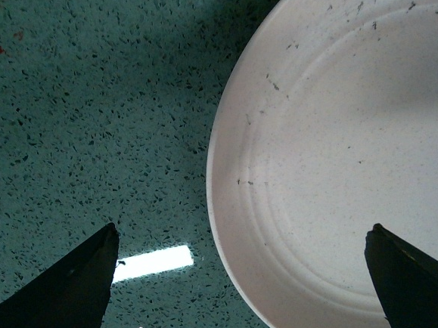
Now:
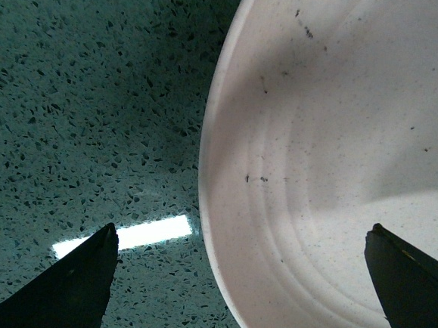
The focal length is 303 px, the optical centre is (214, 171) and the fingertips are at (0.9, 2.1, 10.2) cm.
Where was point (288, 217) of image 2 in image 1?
[268, 211]
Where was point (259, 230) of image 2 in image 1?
[247, 220]
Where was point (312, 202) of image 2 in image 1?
[285, 200]
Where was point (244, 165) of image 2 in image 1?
[236, 172]
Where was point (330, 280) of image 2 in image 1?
[302, 260]
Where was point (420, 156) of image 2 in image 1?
[357, 166]
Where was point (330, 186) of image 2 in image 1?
[297, 188]
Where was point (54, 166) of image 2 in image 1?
[103, 175]
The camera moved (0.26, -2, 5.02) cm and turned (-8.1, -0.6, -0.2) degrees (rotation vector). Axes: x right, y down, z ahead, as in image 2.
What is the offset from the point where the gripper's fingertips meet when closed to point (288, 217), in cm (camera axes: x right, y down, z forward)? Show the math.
In image 1: (268, 211)
Lens distortion: small
Corrected for the turn = (268, 211) rotated by (8.1, 0.6, 0.2) degrees = (271, 168)
Shift in y = 168 - 217 = -49 px
Pixels from centre = 168 - 171 = -3 px
Depth = (focal length * move down - pixels from centre * move ahead) / shift = (303 * (-2) - (-3) * 5.02) / (-49) = (-606 - (-15.06)) / (-49) = -590.94 / (-49) = 12.1 cm
Right of the camera = (x - centre x) * depth / focal length = (288 - 214) * 12.1 / 303 = 3.0 cm
Down from the camera = (y - centre y) * depth / focal length = (217 - 171) * 12.1 / 303 = 1.8 cm
From the fingertips = (right, down, depth) - fingertips = (3.0, 1.8, 12.1) - (0.9, 2.1, 10.2) = (2.1, -0.3, 1.9) cm
Between the fingers? no
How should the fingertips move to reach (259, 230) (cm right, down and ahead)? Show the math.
In image 1: (247, 220)
Lens distortion: small
Corrected for the turn = (247, 220) rotated by (8.1, 0.6, 0.2) degrees = (250, 177)
Shift in y = 177 - 230 = -53 px
Pixels from centre = 177 - 171 = 6 px
Depth = (focal length * move down - pixels from centre * move ahead) / shift = (303 * (-2) - 6 * 5.02) / (-53) = (-606 - 30.12) / (-53) = -636.12 / (-53) = 12.0 cm
Right of the camera = (x - centre x) * depth / focal length = (259 - 214) * 12.0 / 303 = 1.8 cm
Down from the camera = (y - centre y) * depth / focal length = (230 - 171) * 12.0 / 303 = 2.3 cm
From the fingertips = (right, down, depth) - fingertips = (1.8, 2.3, 12.0) - (0.9, 2.1, 10.2) = (0.9, 0.2, 1.8) cm
Between the fingers? maybe
